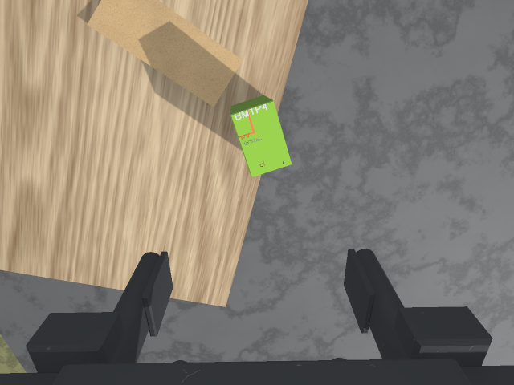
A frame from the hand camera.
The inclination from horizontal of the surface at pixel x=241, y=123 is 0 deg.
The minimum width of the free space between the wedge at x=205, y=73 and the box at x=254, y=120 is 0.6 inches.
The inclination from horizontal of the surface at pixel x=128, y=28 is 12 deg.
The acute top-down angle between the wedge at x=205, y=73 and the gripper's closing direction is 34 deg.
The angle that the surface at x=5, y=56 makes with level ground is 0 deg.
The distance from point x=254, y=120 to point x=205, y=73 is 4.1 inches.
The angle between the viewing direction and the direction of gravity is 20 deg.
